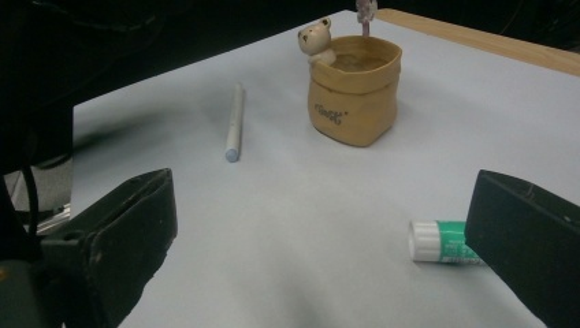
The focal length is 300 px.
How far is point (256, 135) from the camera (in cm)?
31.6
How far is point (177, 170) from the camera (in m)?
0.29
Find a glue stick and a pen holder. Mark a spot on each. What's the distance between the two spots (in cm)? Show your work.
Glue stick: pixel (438, 245), depth ~ 17.4 cm
Pen holder: pixel (353, 85), depth ~ 23.3 cm
Offset in the image plane ~ 11.6 cm
Depth offset = 23.3 - 17.4 = 5.9 cm
Total distance = sqrt(offset in the image plane**2 + depth offset**2) = sqrt(11.6**2 + 5.9**2) = 13.0 cm
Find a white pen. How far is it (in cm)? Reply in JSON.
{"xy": [234, 133], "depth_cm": 30.9}
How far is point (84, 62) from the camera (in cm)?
26.1
